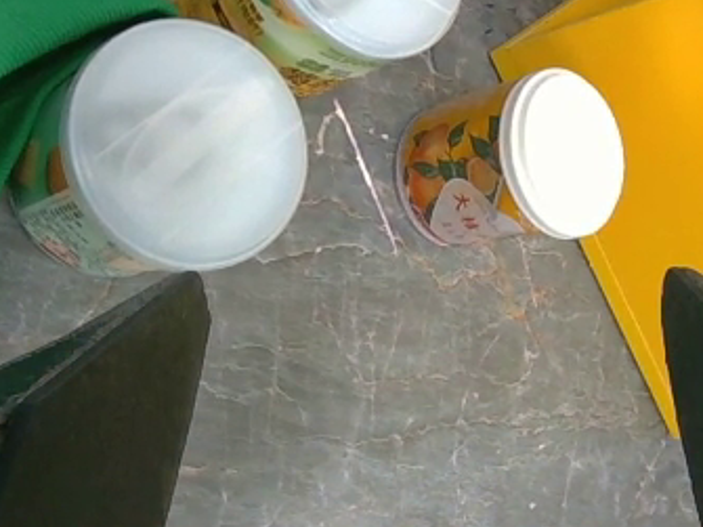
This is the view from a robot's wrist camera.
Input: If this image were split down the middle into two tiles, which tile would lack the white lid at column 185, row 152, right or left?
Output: Right
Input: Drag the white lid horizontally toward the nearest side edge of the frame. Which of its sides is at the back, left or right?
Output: Right
